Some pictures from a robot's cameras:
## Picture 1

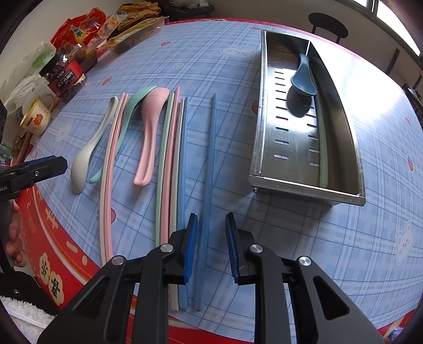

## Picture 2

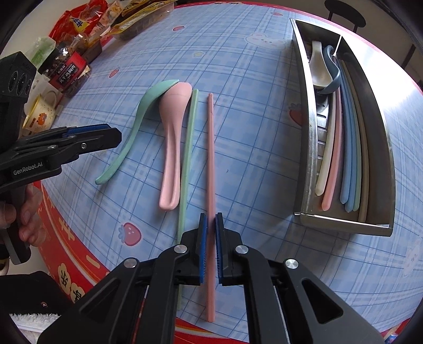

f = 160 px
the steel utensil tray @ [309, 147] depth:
9.0cm
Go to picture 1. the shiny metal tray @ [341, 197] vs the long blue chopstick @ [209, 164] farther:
The long blue chopstick
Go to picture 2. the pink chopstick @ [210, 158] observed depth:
14.3cm
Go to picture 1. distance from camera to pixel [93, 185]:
16.4cm
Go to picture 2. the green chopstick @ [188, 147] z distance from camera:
14.5cm
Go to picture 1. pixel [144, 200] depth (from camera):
14.8cm
